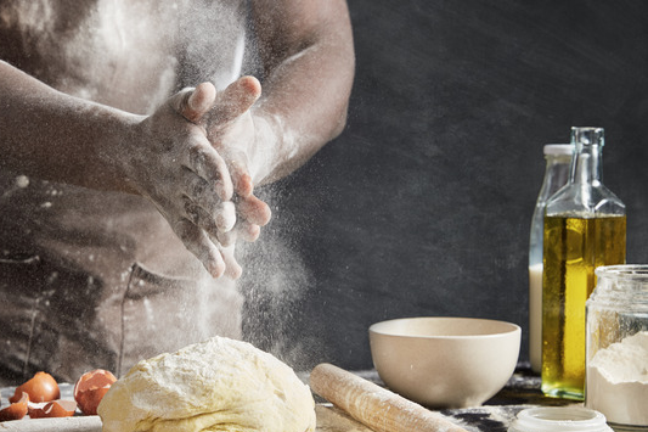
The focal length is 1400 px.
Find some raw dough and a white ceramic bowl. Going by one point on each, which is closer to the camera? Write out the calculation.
Raw dough: at (208, 400), depth ≈ 121.1 cm
White ceramic bowl: at (445, 358), depth ≈ 140.8 cm
Comparison: 121.1 < 140.8
Closer to the camera: raw dough
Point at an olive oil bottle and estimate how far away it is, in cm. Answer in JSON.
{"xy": [575, 262], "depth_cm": 146.1}
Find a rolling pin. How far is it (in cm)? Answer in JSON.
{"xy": [411, 426], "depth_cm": 118.2}
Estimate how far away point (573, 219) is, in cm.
145.4
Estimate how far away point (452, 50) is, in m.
1.888
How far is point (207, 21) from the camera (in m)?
1.768
